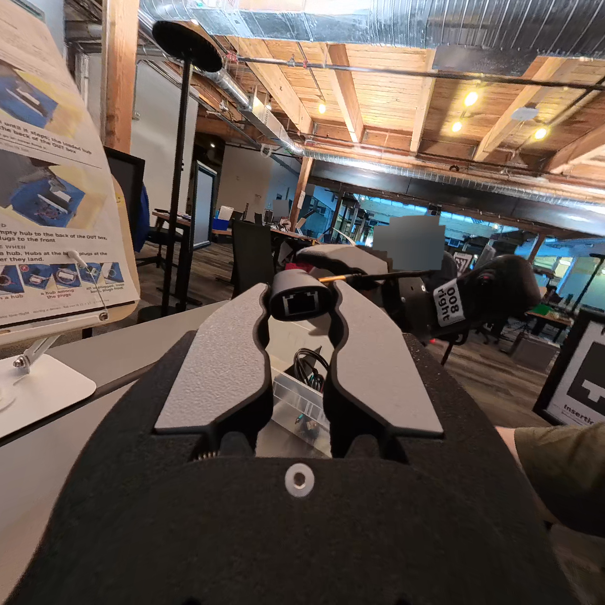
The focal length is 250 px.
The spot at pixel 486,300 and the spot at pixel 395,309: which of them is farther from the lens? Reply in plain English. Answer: The spot at pixel 395,309 is deeper.
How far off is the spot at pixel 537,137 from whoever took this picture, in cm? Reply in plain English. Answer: About 410.2 cm from the camera.
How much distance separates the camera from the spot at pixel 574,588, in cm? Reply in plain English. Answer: Depth: 98.5 cm.
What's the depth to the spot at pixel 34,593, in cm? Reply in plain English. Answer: I'd say 3.9 cm.
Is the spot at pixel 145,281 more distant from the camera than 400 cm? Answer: No.
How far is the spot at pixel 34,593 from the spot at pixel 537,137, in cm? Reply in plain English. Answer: My estimate is 620.8 cm.
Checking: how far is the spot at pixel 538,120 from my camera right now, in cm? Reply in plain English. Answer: 379.8 cm.
